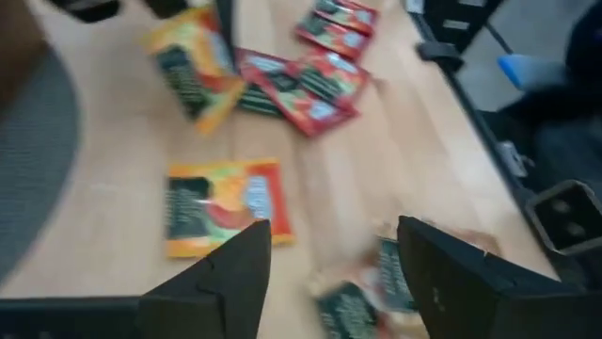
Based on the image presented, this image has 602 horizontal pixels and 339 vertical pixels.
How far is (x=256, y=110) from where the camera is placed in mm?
249

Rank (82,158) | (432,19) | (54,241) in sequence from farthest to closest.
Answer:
1. (432,19)
2. (82,158)
3. (54,241)

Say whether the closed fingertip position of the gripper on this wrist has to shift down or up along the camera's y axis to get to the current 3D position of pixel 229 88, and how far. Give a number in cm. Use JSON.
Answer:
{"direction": "up", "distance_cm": 7.8}

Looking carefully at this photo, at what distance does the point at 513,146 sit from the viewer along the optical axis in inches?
22.02

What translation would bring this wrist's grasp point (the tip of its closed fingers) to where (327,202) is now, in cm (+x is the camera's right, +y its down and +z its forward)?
(0.7, 0.2, 11.0)

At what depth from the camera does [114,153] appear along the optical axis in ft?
0.677

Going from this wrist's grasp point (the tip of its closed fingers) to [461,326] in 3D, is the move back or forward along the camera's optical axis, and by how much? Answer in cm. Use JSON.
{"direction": "back", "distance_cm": 3.9}

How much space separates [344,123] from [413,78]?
0.371 ft

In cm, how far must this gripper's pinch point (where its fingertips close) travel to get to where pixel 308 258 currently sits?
9.2

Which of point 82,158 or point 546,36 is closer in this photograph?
point 82,158

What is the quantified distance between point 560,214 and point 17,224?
0.349 m

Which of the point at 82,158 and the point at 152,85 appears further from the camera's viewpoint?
the point at 152,85

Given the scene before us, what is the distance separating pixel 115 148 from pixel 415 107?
0.258 metres

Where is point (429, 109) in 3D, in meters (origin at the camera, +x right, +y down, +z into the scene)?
(0.124, -0.063, 0.299)

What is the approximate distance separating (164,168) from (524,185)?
0.297 metres

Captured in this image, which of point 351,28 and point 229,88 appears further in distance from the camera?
point 351,28

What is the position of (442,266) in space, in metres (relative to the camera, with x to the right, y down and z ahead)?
(0.035, 0.024, 0.077)

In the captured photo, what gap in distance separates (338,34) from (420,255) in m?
0.295

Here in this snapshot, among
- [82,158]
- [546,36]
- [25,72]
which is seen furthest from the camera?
[546,36]

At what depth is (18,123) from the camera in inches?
7.94

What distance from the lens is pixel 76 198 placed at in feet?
0.608

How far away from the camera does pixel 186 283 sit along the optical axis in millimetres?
62

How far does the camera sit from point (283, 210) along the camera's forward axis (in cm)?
20.8

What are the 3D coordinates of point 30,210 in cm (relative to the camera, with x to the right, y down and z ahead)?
(-15.9, 2.2, 17.6)

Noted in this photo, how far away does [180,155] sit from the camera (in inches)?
8.49

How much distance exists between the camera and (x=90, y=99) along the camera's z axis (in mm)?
226
